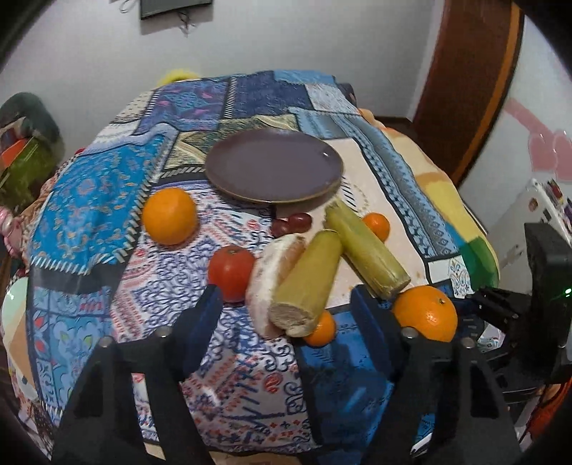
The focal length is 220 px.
**Question:** What's the z-distance of point <351, 174> from the camera in cm? A rough figure will do.
**Answer:** 31

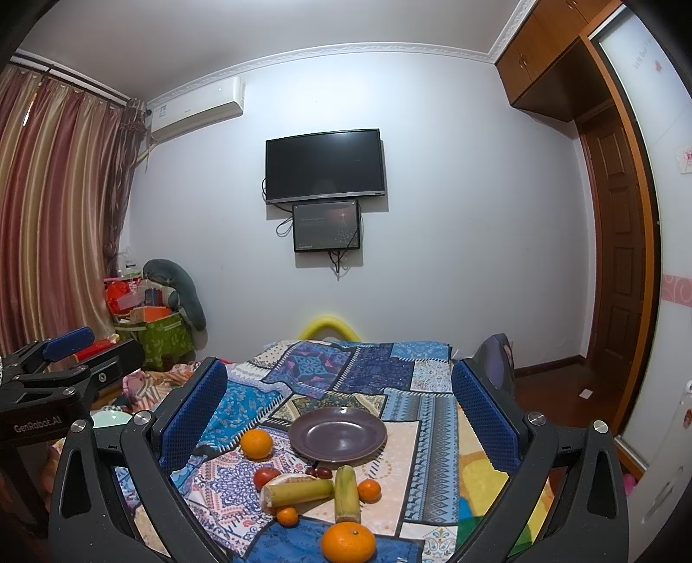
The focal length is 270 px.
**Question:** What's the z-distance of point <320, 165> from the camera in cm? A rough figure will do.
**Answer:** 149

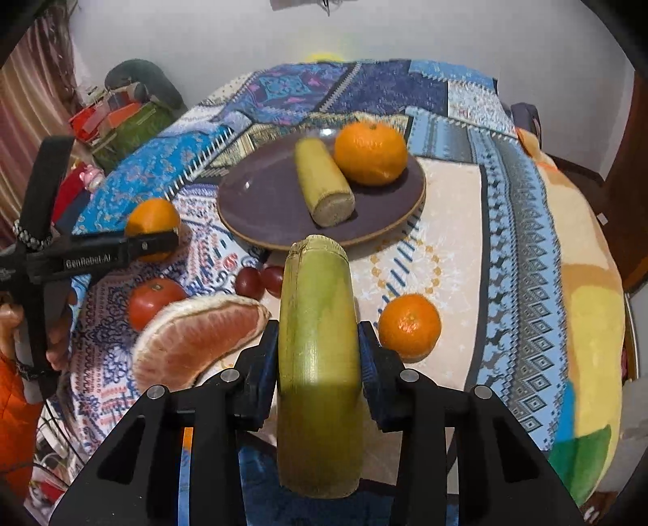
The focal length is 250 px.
**Question:** What's the z-distance of point <522, 310> from the camera in cm? A rough figure will do.
**Answer:** 13

